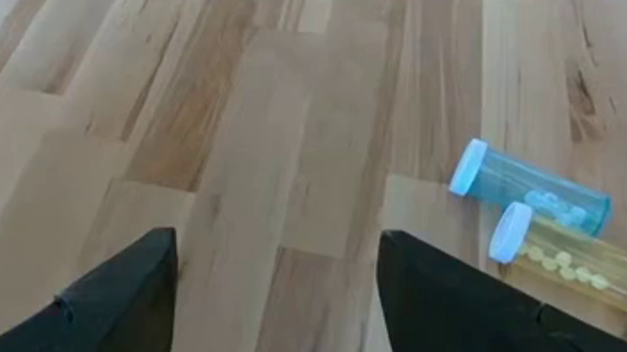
- Using top-left origin pixel coordinates, which of the blue bottle at (503, 180) or the yellow bottle at (535, 244) has the maximum vertical coordinate?
- The yellow bottle.
- Viewing the camera frame correctly, on which side of the gripper is the yellow bottle at (535, 244), left or right?
- Right.
- In pixel coordinates with the origin at the top-left and y increasing downward, which has the larger y value: the blue bottle at (503, 180) or the yellow bottle at (535, 244)?
- The yellow bottle.
